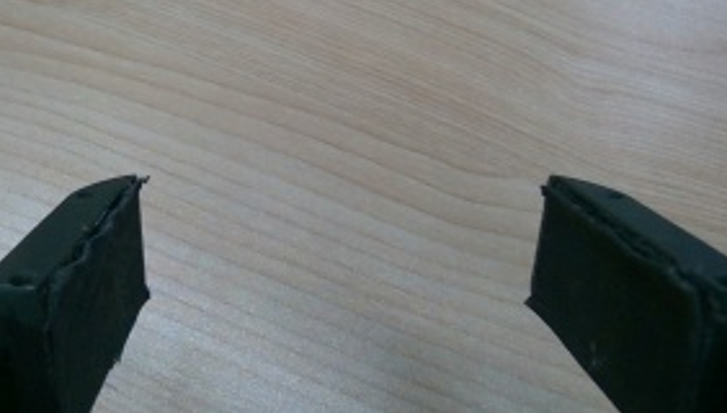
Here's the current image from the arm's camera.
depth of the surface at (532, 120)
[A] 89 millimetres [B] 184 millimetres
[B] 184 millimetres
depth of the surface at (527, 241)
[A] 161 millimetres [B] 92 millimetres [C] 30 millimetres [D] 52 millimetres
[A] 161 millimetres
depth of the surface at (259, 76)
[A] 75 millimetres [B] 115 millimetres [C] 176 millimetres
[C] 176 millimetres
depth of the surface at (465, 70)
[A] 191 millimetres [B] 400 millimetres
[A] 191 millimetres
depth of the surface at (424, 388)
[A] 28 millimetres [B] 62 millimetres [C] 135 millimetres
[C] 135 millimetres
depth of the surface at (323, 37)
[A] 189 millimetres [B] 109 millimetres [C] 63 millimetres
[A] 189 millimetres
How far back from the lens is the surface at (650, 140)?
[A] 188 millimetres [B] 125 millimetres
[A] 188 millimetres
